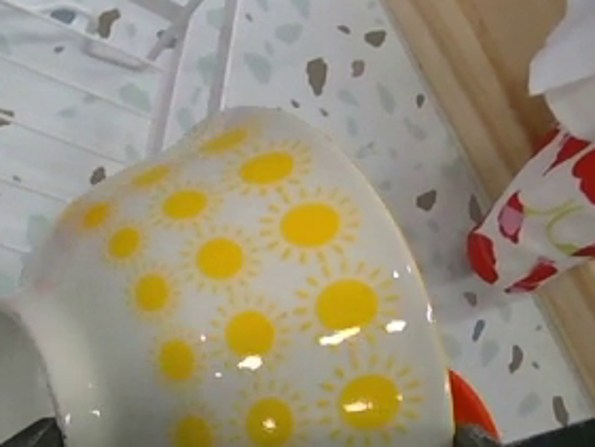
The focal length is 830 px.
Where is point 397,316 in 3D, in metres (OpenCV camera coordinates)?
(0.017, 0.016, 0.139)

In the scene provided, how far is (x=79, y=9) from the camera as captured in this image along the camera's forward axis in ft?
1.387

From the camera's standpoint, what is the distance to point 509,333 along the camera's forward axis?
51.2cm

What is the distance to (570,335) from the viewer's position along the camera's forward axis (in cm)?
52.0

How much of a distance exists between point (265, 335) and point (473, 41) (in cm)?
39.9

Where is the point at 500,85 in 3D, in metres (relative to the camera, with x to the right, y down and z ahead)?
(0.120, -0.080, 0.495)

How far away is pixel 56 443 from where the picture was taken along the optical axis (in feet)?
0.421

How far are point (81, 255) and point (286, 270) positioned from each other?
0.039 metres

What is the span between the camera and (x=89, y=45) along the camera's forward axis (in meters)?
0.420

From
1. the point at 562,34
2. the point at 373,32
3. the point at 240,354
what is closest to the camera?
the point at 240,354

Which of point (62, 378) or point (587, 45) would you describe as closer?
point (62, 378)

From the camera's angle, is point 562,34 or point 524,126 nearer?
point 562,34

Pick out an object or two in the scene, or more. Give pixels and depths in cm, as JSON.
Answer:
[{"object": "cream bowl", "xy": [250, 380], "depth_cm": 13.3}]

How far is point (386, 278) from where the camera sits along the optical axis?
141 millimetres

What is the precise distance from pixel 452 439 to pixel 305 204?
48 mm

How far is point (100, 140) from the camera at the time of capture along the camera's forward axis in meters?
0.407

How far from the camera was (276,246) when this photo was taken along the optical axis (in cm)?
14.3

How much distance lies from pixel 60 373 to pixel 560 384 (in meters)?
0.441
